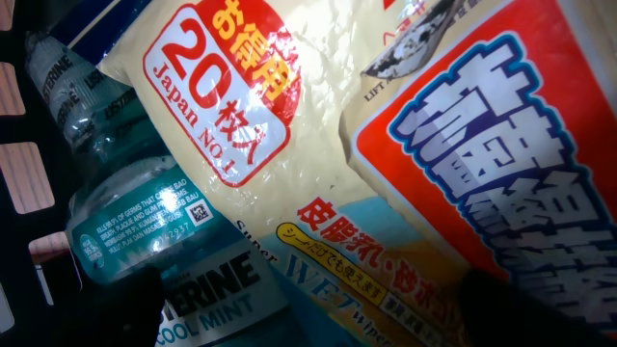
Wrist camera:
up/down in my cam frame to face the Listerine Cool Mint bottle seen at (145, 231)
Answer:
In image space, the end effector points at the Listerine Cool Mint bottle seen at (145, 231) after moving up.
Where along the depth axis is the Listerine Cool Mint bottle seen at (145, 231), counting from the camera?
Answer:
The camera's distance to the Listerine Cool Mint bottle seen at (145, 231) comes out to 8.3cm.
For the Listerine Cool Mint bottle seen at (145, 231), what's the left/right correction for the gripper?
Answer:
Measured sideways from the fingers, the position of the Listerine Cool Mint bottle seen at (145, 231) is 4.3cm left.
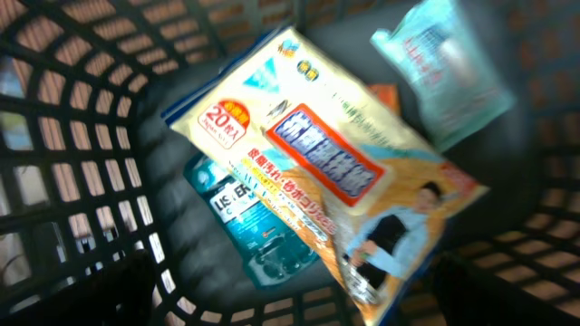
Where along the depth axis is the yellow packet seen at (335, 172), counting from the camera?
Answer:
The camera's distance to the yellow packet seen at (335, 172) comes out to 20.5cm.
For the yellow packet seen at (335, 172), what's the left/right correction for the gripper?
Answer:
Measured sideways from the fingers, the position of the yellow packet seen at (335, 172) is 3.1cm right.
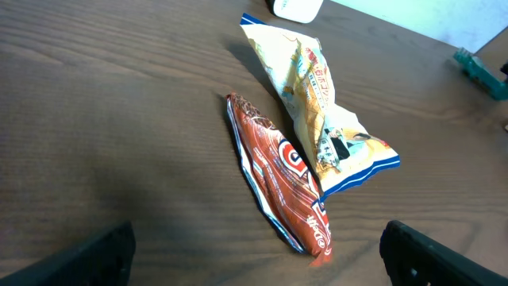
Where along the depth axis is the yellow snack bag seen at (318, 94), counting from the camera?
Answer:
The camera's distance to the yellow snack bag seen at (318, 94) comes out to 24.3cm.
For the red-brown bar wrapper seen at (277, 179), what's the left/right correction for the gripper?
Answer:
Measured sideways from the fingers, the position of the red-brown bar wrapper seen at (277, 179) is 1.8cm right.
